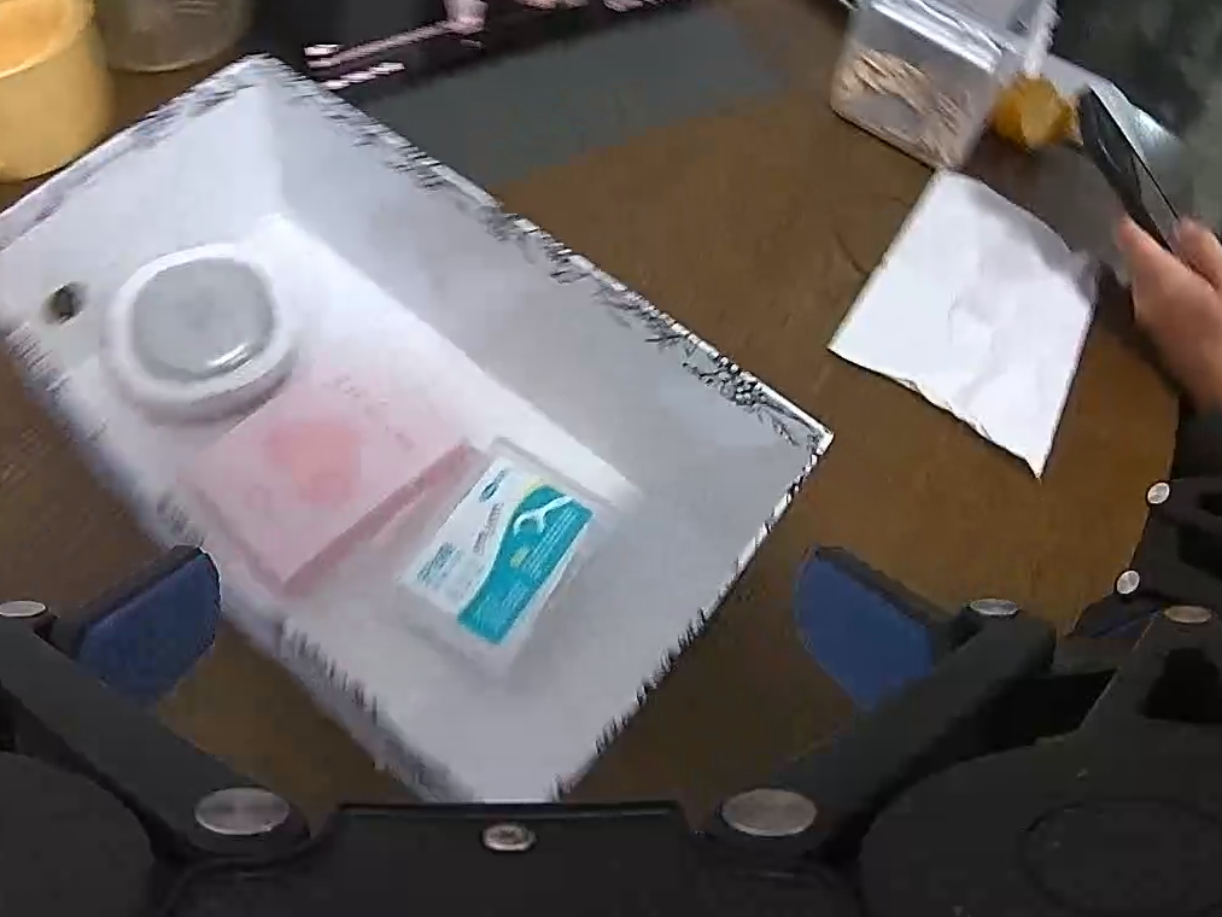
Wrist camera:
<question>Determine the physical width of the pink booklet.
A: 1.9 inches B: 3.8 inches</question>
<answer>B</answer>
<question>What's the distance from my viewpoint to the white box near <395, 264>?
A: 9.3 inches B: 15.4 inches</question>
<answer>B</answer>
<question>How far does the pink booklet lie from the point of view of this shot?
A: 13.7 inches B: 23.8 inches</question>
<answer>A</answer>
